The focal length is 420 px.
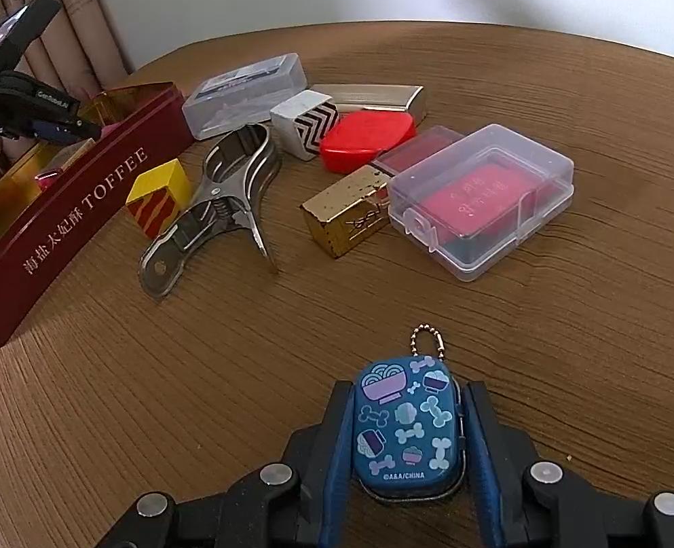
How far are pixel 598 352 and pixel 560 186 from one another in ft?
0.238

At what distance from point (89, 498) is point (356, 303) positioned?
14.0cm

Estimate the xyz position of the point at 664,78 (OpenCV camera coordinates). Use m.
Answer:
(0.241, -0.156, 0.221)

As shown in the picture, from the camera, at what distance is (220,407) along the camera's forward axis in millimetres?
145

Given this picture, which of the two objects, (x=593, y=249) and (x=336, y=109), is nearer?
(x=593, y=249)

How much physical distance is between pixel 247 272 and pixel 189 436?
0.078 metres

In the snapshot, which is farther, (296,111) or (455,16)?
(455,16)

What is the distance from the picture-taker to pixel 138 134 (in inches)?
10.76

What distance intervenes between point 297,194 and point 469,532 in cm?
17.6

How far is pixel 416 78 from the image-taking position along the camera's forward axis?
28.3cm

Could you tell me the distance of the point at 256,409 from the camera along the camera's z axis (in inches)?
5.53

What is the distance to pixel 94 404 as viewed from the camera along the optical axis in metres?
0.163

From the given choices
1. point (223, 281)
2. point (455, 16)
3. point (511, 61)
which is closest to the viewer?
point (223, 281)

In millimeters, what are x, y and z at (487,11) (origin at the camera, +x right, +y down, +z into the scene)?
(142, -272, 348)

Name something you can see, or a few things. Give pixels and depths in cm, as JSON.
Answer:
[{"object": "small blue patterned keychain tin", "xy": [408, 425], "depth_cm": 9.7}]

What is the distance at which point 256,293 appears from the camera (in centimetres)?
17.7

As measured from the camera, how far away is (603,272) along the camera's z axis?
0.135 m

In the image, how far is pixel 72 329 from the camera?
0.202 meters
